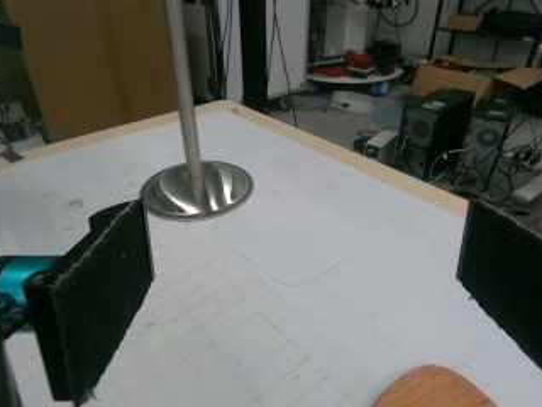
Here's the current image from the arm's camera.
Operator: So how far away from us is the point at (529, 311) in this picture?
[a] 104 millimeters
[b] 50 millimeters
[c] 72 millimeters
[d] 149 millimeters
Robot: c
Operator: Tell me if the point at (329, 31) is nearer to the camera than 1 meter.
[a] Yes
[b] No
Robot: b
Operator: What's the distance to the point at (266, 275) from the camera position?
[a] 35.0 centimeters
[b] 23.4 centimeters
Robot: a
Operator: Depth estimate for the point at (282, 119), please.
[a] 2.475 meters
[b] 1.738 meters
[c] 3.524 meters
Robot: a
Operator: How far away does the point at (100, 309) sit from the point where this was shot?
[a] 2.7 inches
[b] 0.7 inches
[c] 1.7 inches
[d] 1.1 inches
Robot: a
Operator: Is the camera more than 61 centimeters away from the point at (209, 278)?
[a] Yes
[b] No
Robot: b
